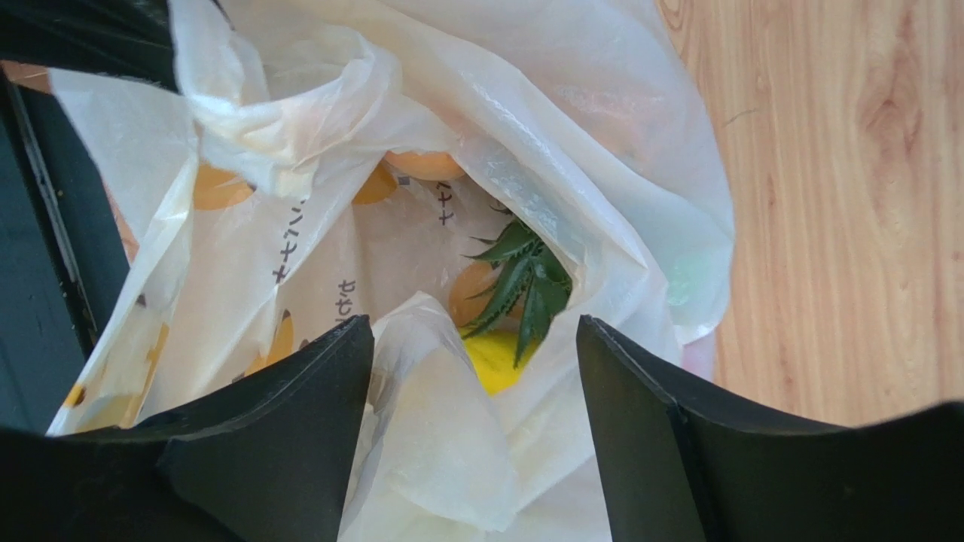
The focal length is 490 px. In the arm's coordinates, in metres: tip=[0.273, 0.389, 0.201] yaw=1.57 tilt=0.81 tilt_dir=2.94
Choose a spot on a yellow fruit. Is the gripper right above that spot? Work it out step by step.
Yellow fruit: at (490, 348)
Going straight down, the gripper lands at: (422, 270)
Gap right in the picture ≈ 0.035 m
Gap up in the picture ≈ -0.043 m
Picture right, in the arm's axes = (cos(yaw), sin(yaw)) = (cos(1.57), sin(1.57)) = (0.001, 1.000)
Picture up, in the arm's axes = (-sin(yaw), cos(yaw)) = (-1.000, 0.001)
Move = gap right × picture right + gap up × picture up = 0.035 × (0.001, 1.000) + (-0.043) × (-1.000, 0.001) = (0.043, 0.035) m
Target = tip + move = (0.273, 0.389) + (0.043, 0.035) = (0.316, 0.424) m
Length of the move = √(0.043² + 0.035²) = 0.055 m
Lined up (within 0.02 m)? 0.055 ≥ 0.02, so no
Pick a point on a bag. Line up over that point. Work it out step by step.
Bag: at (252, 130)
Going straight down, the gripper lands at: (422, 270)
Gap right in the picture ≈ -0.057 m
Gap up in the picture ≈ 0.054 m
Picture right, in the arm's axes = (cos(yaw), sin(yaw)) = (cos(1.57), sin(1.57)) = (0.001, 1.000)
Picture up, in the arm's axes = (-sin(yaw), cos(yaw)) = (-1.000, 0.001)
Move = gap right × picture right + gap up × picture up = -0.057 × (0.001, 1.000) + 0.054 × (-1.000, 0.001) = (-0.054, -0.057) m
Target = tip + move = (0.273, 0.389) + (-0.054, -0.057) = (0.219, 0.332) m
Length of the move = √((-0.054)² + (-0.057)²) = 0.079 m
Lined up before moving (within 0.02 m)? 0.079 ≥ 0.02, so no
